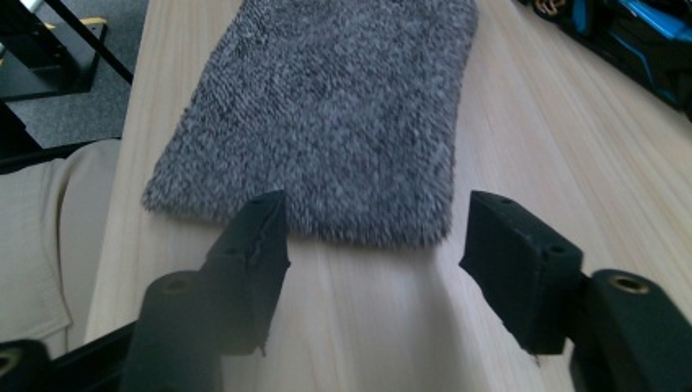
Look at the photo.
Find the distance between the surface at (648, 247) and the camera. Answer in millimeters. about 129 millimeters
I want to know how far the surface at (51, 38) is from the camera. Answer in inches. about 39.2 inches
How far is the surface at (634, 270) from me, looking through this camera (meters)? about 0.126 meters
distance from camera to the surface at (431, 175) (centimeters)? about 13.8 centimeters
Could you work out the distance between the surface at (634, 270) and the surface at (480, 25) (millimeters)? about 137 millimeters
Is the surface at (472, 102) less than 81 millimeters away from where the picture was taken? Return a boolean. false
